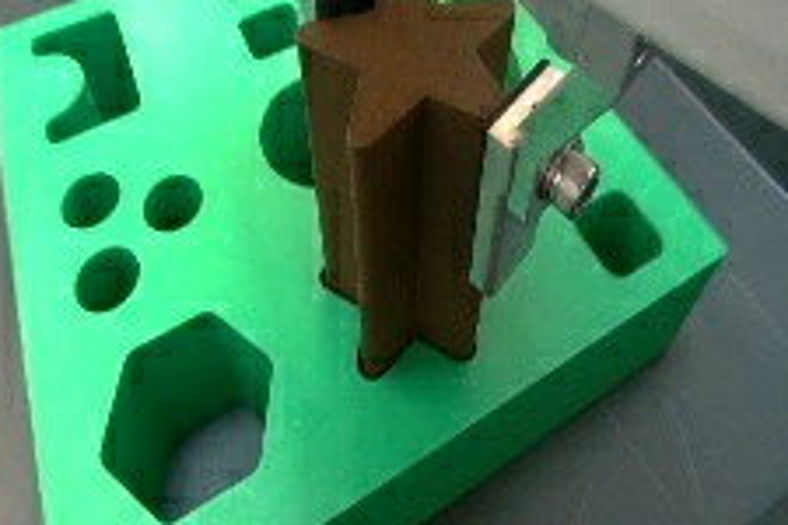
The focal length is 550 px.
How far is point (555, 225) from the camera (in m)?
0.199
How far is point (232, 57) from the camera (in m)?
0.242
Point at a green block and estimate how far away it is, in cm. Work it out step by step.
Pixel: (162, 218)
Edge pixels: (72, 4), (431, 513)
Span in pixels = √((431 - 72)² + (513 - 4)²) = 623 px
Real span ≈ 23.9 cm
Distance from the camera = focal length × real span / span in pixels = 550 × 23.9 / 623 = 21.1 cm
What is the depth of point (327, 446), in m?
0.159
